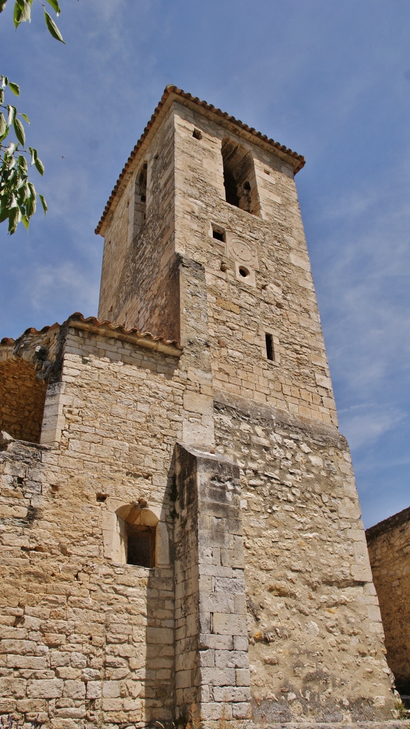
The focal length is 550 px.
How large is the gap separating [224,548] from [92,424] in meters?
2.00

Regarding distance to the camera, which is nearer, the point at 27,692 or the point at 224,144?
the point at 27,692

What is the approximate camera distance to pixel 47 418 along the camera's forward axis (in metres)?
6.10

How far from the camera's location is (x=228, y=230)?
9867 millimetres

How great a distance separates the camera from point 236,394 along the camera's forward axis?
800 centimetres

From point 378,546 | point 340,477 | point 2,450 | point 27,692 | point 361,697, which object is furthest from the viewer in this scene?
point 378,546

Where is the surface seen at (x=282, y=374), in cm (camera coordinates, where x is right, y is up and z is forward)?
(123, -17, 885)

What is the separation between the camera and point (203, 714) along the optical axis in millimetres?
4969

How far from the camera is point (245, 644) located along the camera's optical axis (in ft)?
18.0

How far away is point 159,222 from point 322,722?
26.0 ft

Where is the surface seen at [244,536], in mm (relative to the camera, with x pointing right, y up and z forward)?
(480, -2119, 6824)

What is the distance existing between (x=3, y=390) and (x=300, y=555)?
14.6ft

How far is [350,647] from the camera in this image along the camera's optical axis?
6.97 metres

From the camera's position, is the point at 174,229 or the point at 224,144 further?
the point at 224,144

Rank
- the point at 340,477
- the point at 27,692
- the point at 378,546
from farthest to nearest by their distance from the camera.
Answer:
the point at 378,546 → the point at 340,477 → the point at 27,692

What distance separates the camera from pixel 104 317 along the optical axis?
40.4 feet

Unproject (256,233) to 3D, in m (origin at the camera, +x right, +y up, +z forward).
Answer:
(0.97, 2.46, 10.40)

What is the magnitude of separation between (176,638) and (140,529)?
123cm

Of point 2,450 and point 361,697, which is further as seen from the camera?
point 361,697

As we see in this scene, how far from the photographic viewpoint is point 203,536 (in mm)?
5793

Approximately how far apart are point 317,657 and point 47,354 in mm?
4862

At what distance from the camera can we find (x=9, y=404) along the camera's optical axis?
7.50 m

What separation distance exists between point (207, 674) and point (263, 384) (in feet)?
14.1
